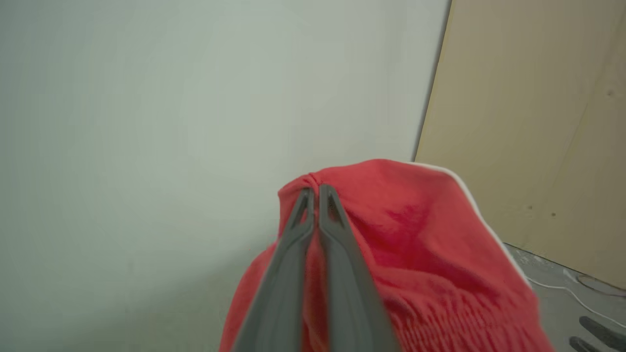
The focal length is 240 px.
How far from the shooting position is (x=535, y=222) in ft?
2.56

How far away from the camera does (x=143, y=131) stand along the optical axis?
1.236 ft

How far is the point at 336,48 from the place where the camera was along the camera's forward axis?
1.953 ft

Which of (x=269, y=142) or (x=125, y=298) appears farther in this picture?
(x=269, y=142)

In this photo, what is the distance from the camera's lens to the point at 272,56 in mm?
520

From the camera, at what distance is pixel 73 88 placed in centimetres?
30.2

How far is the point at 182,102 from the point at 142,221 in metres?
0.22

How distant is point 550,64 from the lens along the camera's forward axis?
65.9cm

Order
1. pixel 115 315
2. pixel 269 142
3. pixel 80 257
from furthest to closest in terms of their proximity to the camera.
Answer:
pixel 269 142
pixel 115 315
pixel 80 257

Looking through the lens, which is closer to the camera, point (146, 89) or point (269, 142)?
point (146, 89)

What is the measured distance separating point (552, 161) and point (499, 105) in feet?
0.78

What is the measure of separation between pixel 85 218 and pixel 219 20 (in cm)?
39.9

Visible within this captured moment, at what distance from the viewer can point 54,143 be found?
0.30 meters

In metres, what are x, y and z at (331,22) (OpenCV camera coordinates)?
(0.044, -0.390, 0.554)

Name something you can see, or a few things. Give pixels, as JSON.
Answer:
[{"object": "garment", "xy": [415, 235]}]

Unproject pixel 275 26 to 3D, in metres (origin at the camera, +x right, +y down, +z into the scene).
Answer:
(-0.081, -0.339, 0.495)

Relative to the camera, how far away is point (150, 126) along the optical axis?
1.258 feet

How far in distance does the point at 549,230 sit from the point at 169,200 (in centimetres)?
112.2
